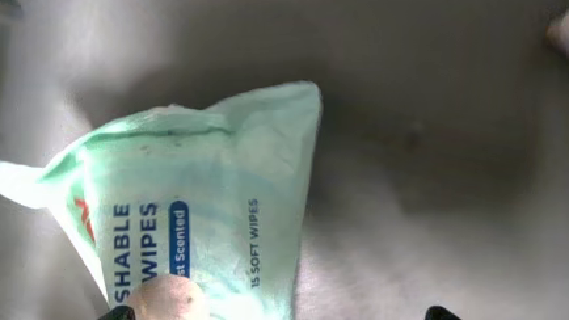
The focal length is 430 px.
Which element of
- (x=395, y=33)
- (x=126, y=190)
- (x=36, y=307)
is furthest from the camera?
(x=36, y=307)

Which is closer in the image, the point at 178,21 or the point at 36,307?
the point at 178,21

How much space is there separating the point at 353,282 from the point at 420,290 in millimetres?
20

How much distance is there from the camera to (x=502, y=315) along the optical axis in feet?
0.409

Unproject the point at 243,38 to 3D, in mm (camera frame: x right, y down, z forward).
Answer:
(-12, -34, 122)

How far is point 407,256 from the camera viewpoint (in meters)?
0.126

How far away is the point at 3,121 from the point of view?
0.123m

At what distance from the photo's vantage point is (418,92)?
0.392 ft

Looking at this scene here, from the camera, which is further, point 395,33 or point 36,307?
point 36,307

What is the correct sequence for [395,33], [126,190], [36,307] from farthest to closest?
[36,307]
[395,33]
[126,190]

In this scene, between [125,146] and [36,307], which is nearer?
[125,146]

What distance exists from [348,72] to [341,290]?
6.5 cm

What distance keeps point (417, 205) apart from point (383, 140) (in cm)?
2.1

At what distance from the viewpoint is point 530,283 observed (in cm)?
12.2

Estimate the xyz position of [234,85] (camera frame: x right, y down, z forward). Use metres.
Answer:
(-0.015, -0.021, 0.124)

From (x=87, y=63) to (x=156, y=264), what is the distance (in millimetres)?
65

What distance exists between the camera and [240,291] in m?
0.102

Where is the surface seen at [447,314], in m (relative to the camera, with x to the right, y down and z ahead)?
(0.033, 0.031, 0.085)

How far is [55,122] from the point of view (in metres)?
0.128

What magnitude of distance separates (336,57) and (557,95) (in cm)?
6.0

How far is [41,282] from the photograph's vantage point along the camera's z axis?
141mm

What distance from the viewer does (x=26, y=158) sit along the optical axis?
12.9 cm

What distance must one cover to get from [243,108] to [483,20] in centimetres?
6.7
